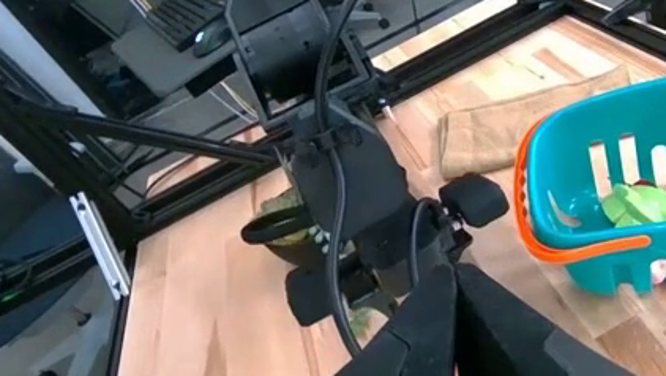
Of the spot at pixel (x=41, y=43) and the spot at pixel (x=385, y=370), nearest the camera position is the spot at pixel (x=385, y=370).
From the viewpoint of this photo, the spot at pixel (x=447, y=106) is 69.6 cm away.
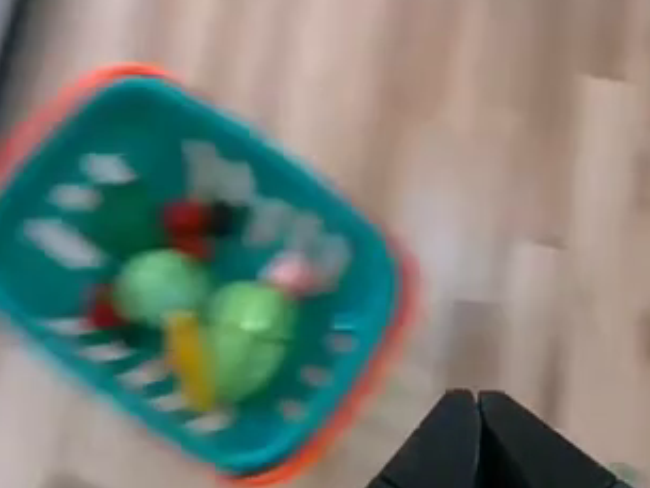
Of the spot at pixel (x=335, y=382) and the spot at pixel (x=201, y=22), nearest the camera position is the spot at pixel (x=335, y=382).
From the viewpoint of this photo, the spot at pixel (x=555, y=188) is 50.1 cm away.
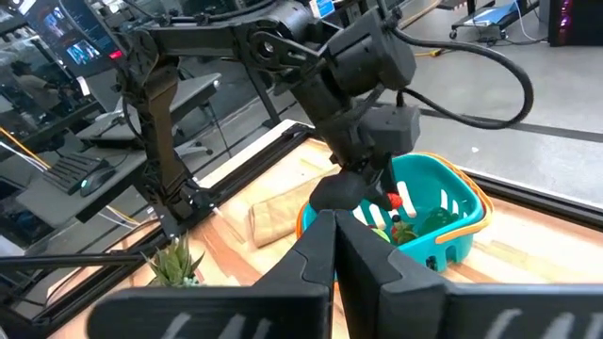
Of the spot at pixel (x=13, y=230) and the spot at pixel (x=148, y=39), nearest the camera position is the spot at pixel (x=148, y=39).
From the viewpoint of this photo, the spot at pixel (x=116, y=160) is 110.5 cm away.
